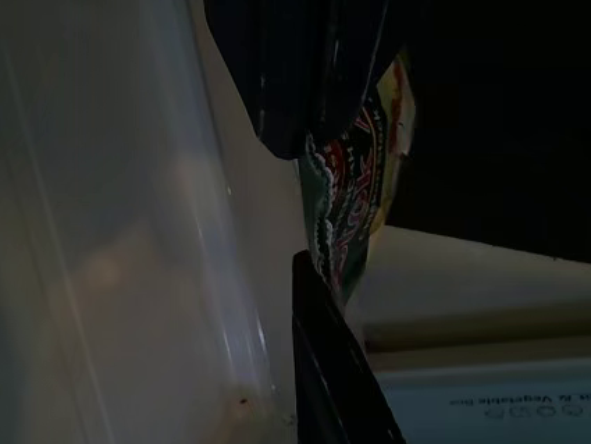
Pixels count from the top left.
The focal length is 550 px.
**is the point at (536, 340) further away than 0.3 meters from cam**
Yes.

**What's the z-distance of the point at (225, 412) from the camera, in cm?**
It's roughly 46.7 centimeters from the lens.

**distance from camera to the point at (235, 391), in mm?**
Estimated at 480 millimeters.

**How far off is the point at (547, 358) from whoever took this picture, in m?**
0.694 meters from the camera.

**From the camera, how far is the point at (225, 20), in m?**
The point at (225, 20) sits about 0.074 meters away.

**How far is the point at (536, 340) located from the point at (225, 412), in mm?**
Estimated: 451 millimeters.

